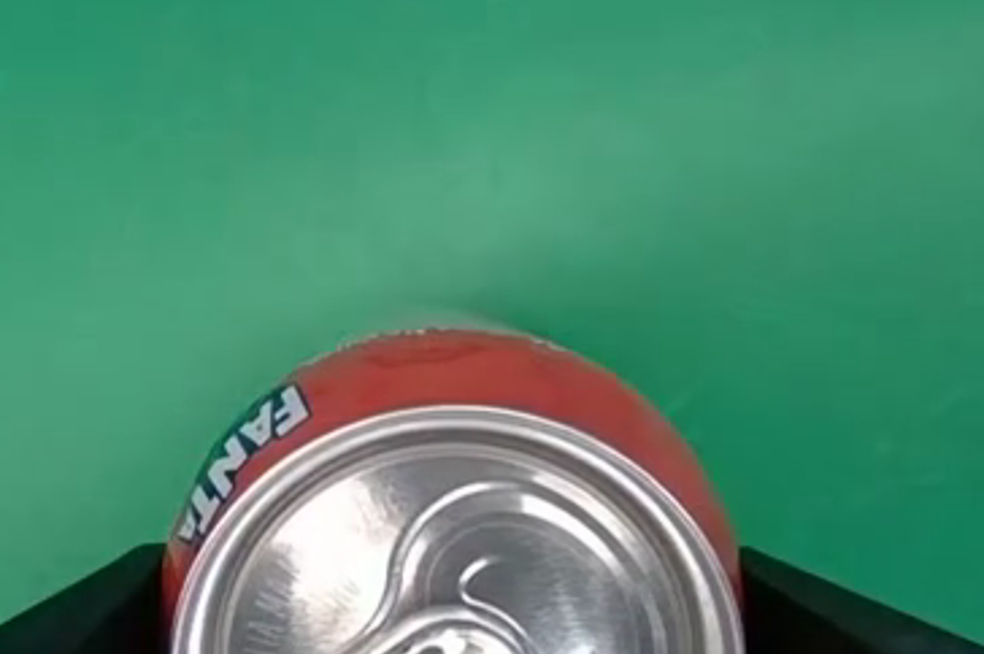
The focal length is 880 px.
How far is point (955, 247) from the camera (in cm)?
21.1
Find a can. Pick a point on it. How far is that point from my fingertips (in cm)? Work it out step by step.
Where the fingertips would meet: pixel (446, 588), depth: about 11.0 cm
Can: pixel (450, 552), depth: about 8.9 cm
Ahead = object depth - fingertip depth = 8.9 - 11.0 = -2.1 cm
Right of the fingertips: about -0.1 cm
Down from the fingertips: about -0.7 cm
Total distance = sqrt(ahead^2 + right^2 + down^2) = sqrt((-2.1)^2 + (-0.1)^2 + (-0.7)^2) = 2.2 cm
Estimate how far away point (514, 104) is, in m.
0.215
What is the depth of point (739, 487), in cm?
21.5
